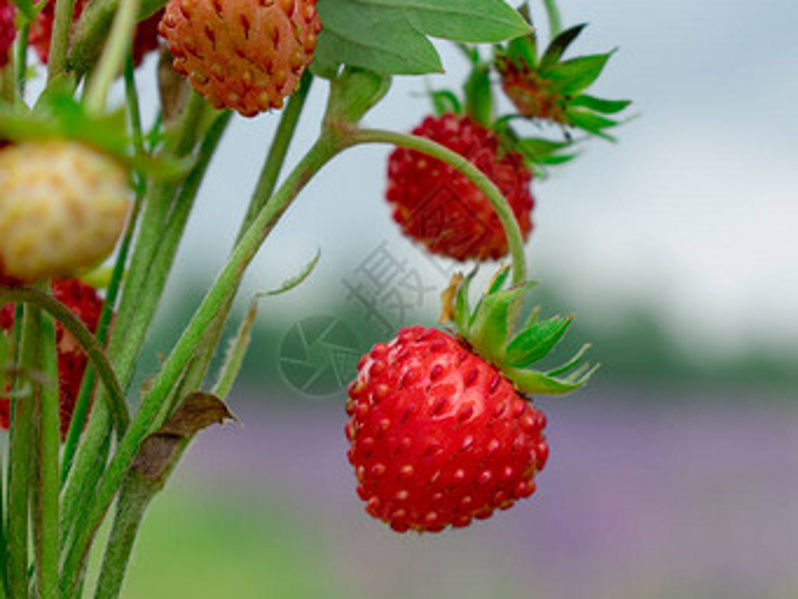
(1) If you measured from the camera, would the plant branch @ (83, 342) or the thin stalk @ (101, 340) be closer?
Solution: The plant branch.
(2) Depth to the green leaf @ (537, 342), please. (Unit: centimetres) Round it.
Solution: Around 14 centimetres.
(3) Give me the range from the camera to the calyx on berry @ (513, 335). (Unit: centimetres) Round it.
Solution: Around 15 centimetres.
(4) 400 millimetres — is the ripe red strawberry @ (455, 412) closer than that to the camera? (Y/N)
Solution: Y.
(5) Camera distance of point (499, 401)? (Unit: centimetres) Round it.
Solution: Around 14 centimetres.
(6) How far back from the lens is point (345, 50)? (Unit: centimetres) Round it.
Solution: Around 14 centimetres.
